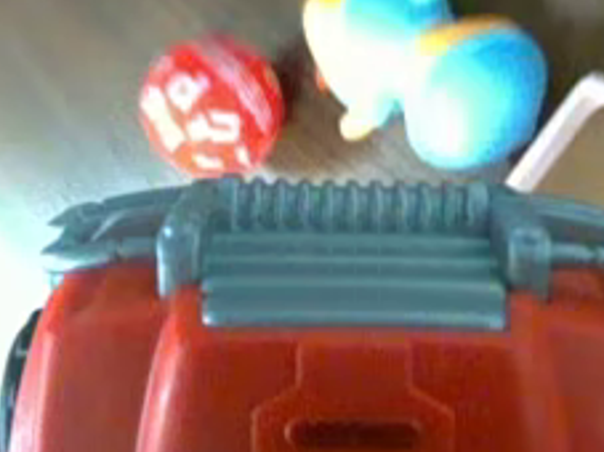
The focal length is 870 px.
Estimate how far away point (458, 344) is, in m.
0.069
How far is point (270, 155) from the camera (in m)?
0.421
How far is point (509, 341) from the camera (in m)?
0.070
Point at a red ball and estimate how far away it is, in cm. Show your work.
Position in the image: (208, 89)
Opposite edges: (145, 124), (277, 91)
Size in pixels = √((277 - 145)² + (124 - 91)²) = 136 px
Physical size ≈ 6.0 cm
Depth = focal length · physical size / size in pixels = 870 · 6.0 / 136 = 38.4 cm
